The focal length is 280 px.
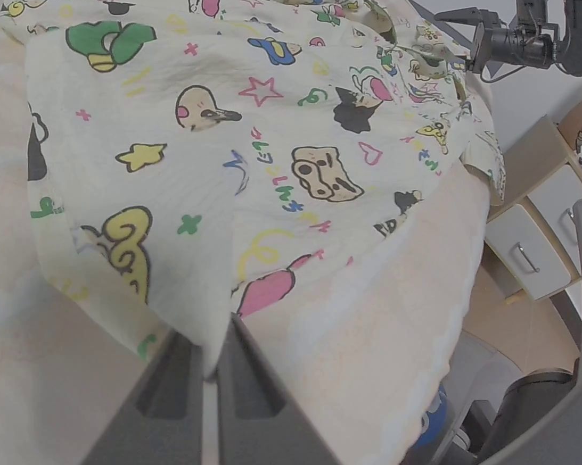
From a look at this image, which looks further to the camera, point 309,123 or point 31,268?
point 309,123

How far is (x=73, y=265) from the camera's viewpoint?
0.09 meters

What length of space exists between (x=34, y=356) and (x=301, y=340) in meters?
0.11

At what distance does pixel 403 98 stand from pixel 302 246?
0.786ft

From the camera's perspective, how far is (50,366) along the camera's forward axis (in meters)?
0.07

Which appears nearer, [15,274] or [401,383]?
[15,274]

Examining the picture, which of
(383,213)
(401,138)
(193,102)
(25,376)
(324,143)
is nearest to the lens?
(25,376)

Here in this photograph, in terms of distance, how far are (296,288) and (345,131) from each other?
0.421ft

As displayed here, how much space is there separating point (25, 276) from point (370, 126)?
0.790ft

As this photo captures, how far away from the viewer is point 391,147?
0.21 m

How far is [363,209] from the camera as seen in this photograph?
0.502ft

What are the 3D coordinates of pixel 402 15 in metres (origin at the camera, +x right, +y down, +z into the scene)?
(0.296, -0.471, 0.519)

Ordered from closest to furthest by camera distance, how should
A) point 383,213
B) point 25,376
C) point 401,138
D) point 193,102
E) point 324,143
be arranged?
1. point 25,376
2. point 193,102
3. point 383,213
4. point 324,143
5. point 401,138

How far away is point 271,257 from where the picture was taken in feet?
0.38

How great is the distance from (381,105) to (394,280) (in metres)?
0.15

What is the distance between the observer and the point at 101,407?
7.9 cm

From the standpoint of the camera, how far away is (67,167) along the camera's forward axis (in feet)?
0.30

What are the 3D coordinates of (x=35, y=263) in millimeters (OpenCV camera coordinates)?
(-102, 19, 83)

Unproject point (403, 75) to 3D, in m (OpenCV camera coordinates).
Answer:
(0.150, -0.181, 0.307)

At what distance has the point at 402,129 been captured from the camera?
0.743ft

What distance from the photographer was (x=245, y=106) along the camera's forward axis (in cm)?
15.9

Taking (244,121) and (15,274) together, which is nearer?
(15,274)

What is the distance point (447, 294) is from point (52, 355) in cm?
21.3
